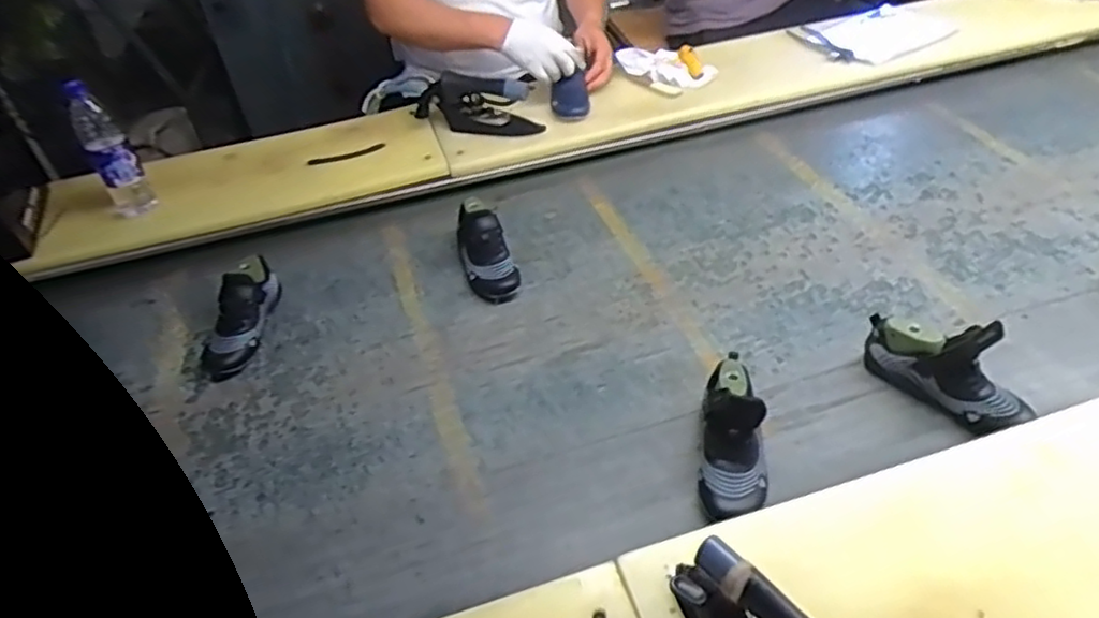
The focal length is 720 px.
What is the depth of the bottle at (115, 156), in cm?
110.6
